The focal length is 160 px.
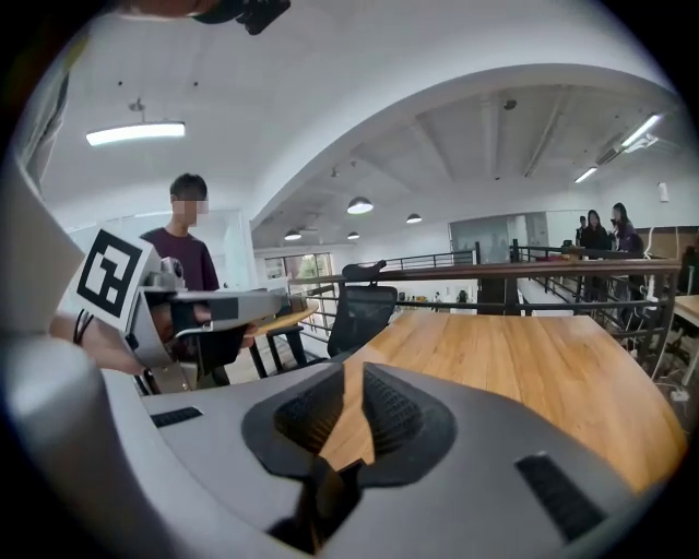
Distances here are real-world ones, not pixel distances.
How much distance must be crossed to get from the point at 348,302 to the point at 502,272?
1090 mm

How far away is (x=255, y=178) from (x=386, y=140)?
9.703 ft

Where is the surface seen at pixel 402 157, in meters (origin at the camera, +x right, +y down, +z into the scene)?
(1.390, -3.320, 3.773)

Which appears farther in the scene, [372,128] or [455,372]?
[372,128]

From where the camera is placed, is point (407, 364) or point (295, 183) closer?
point (407, 364)

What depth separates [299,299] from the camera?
4.650ft

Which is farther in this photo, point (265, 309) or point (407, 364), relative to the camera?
point (407, 364)

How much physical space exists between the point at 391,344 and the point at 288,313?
101.9 cm

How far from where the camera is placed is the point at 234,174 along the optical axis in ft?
8.184

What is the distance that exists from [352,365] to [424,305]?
2.532ft

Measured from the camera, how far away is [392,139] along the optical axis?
302.8 centimetres

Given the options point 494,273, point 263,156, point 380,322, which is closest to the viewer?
point 494,273

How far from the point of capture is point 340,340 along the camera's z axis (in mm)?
1255

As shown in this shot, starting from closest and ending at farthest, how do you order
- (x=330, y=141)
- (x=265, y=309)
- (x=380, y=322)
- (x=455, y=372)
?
(x=265, y=309) < (x=455, y=372) < (x=380, y=322) < (x=330, y=141)

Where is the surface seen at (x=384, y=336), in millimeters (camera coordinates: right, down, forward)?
(156, 264, 733)

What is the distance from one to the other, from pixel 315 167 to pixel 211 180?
7.704 feet

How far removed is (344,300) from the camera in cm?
141.8

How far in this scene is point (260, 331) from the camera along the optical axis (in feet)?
3.624

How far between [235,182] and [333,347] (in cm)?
346.4

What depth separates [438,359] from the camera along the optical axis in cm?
50.5

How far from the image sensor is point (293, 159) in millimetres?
1708

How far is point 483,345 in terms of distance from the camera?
0.507 m

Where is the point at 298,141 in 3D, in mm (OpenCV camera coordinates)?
(-635, -1679, 1601)
